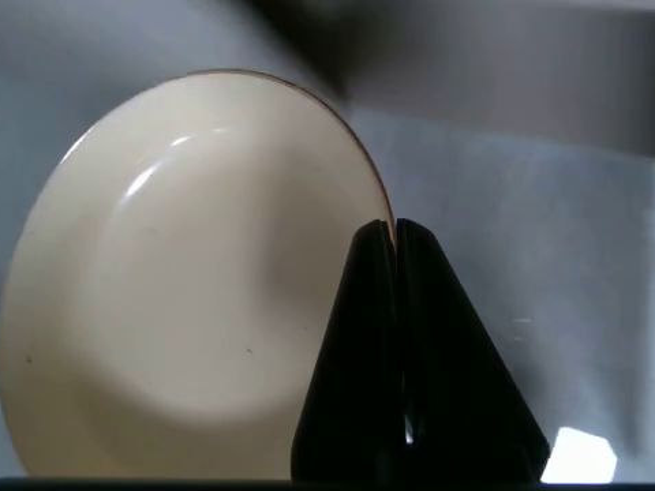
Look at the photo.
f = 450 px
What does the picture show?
A black two-fingered gripper is at the brown rim of a shallow cream dish on a grey surface.
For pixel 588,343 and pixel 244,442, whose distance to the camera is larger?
Pixel 588,343
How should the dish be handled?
Grip it gently but firmly by the rim and keep it level, as it could chip or break if dropped.
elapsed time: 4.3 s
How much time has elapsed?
4.3 s
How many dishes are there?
There is one dish.
